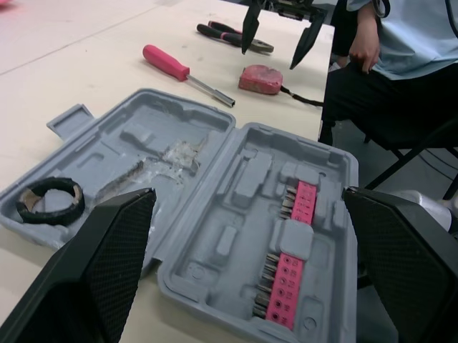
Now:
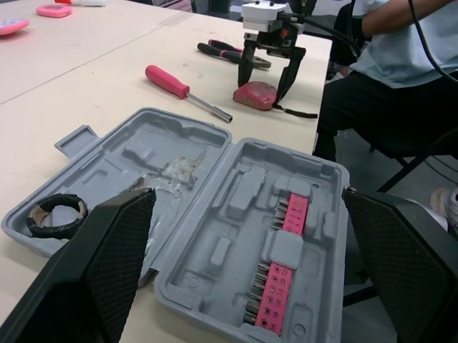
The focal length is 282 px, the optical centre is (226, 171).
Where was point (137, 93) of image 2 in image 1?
[133, 74]
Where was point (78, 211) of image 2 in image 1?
[73, 195]
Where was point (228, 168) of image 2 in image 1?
[233, 153]
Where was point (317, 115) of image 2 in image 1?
[321, 102]
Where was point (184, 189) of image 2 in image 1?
[186, 174]
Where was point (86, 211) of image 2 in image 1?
[82, 196]
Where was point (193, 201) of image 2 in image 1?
[197, 187]
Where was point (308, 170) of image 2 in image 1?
[314, 158]
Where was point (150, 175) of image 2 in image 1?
[150, 159]
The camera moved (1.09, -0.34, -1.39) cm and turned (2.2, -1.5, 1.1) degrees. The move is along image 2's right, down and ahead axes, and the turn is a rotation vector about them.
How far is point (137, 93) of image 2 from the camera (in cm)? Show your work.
In image 1: (133, 74)
Lens distortion: small
Corrected for the turn = (133, 74) rotated by (-2.2, 1.5, -1.1) degrees = (140, 88)
Parallax in y = 88 - 93 = -5 px, too small to triangulate
Estimated depth: about 41.7 cm
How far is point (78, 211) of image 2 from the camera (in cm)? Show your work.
In image 1: (73, 195)
Lens distortion: small
Corrected for the turn = (73, 195) rotated by (-2.2, 1.5, -1.1) degrees = (82, 208)
Parallax in x = 82 - 78 = 4 px, too small to triangulate
Estimated depth: about 23.0 cm
